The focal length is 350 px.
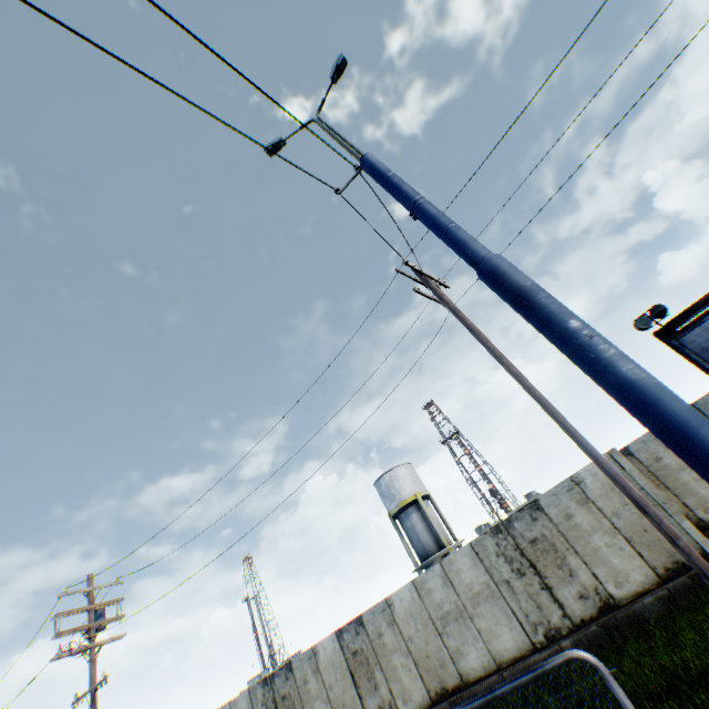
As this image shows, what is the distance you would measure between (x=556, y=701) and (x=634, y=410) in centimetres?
860

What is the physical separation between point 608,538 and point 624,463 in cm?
204

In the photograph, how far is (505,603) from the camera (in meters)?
10.3

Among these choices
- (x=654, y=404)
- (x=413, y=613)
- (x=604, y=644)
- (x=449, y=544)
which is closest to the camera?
(x=654, y=404)

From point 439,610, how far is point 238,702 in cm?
970

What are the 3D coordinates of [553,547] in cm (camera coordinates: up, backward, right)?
(-549, -1006, 564)

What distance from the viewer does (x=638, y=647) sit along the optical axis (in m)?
7.70

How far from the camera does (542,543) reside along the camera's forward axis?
1023cm

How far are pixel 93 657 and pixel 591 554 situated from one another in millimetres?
17245

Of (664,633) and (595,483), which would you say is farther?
(595,483)

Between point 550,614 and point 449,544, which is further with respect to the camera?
point 449,544

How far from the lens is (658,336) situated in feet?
42.6

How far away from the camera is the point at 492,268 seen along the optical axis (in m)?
3.42

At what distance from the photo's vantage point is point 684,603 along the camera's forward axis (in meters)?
8.38

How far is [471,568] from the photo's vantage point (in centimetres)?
1102

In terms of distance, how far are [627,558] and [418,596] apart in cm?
614

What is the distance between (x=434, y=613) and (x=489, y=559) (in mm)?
2499

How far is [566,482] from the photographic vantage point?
10336 mm

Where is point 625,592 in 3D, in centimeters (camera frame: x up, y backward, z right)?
(-604, -901, 688)

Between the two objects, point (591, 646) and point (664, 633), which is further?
point (591, 646)

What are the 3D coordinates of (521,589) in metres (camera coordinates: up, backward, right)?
(-6.77, -10.19, 4.79)

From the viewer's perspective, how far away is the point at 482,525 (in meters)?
70.2

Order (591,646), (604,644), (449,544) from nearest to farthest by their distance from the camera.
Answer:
(604,644) < (591,646) < (449,544)
